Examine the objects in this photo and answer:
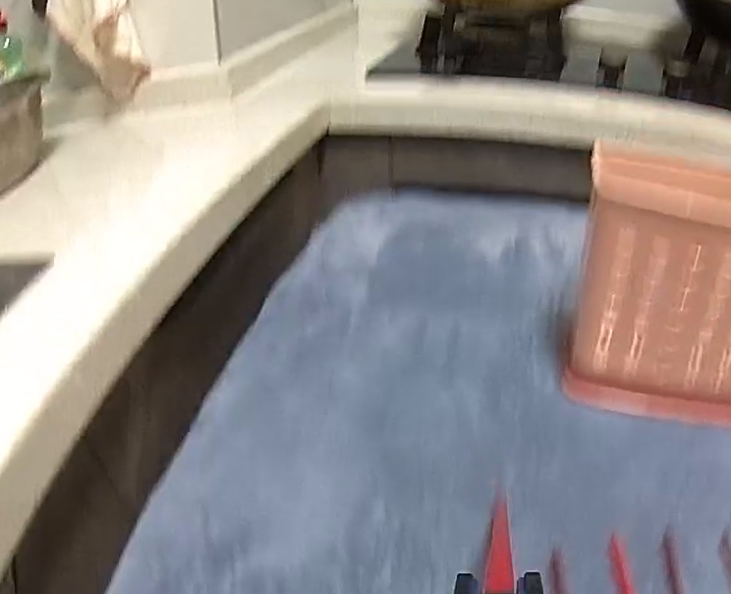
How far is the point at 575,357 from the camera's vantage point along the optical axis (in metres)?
0.351

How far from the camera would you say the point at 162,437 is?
0.463m

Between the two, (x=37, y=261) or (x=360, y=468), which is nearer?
(x=360, y=468)

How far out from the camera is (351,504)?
0.311 m

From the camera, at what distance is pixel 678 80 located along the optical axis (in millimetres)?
723

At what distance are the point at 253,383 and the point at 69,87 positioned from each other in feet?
2.215

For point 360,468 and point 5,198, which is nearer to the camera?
point 360,468

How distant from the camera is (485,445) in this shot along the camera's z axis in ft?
1.098

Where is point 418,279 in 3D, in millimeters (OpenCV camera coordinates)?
(41, -14, 474)

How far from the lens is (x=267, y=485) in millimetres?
328

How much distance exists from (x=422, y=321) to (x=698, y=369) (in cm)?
19.3

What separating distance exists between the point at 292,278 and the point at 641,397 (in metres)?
0.286

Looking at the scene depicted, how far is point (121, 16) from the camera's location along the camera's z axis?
68.3 cm

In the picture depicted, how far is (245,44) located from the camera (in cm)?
79.4

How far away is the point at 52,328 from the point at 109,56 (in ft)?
1.603

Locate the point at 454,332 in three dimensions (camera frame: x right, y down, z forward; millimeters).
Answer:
(62, 25, 419)

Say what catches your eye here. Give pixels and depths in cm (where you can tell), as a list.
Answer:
- white counter (35, 346): 36.0 cm
- pink perforated utensil holder (713, 307): 29.1 cm
- bright red chopstick (499, 553)
- blue mat (320, 504): 31.4 cm

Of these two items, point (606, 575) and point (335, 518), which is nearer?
point (606, 575)
